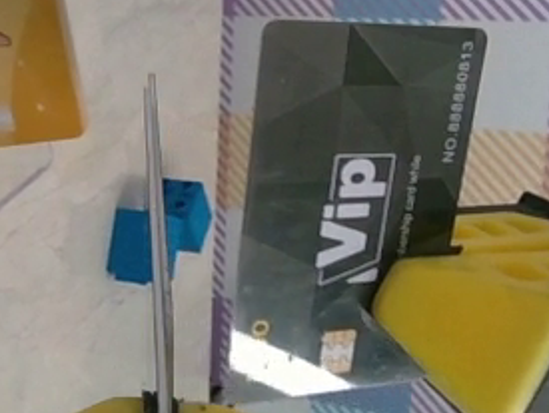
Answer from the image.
Operator: How far away from the viewer does the black VIP card seen at (352,212) sit, in cm? Just the number.
Robot: 17.3
Operator: Between the surface at (534,90) and the surface at (118,106), what's closest to the camera?
Robot: surface at (118,106)
Operator: When you look at this picture and think about how far things are from the camera, which would you say is nearer, the surface at (290,90) or the surface at (56,128)?
Robot: surface at (290,90)
Operator: Along the viewing direction, how far away is the surface at (146,70), in cm? Just the number.
Robot: 48.9
Operator: Which lies at the greater depth: the surface at (482,252) or the surface at (324,170)?
Robot: surface at (482,252)
Operator: The black VIP card seen at (352,212) to the surface at (324,170), how far, in cm? Just the number.
Robot: 1.2
Operator: I'd like to know the distance between the surface at (534,90) and the surface at (146,70). Answer in cm. Just the number.
Robot: 33.4
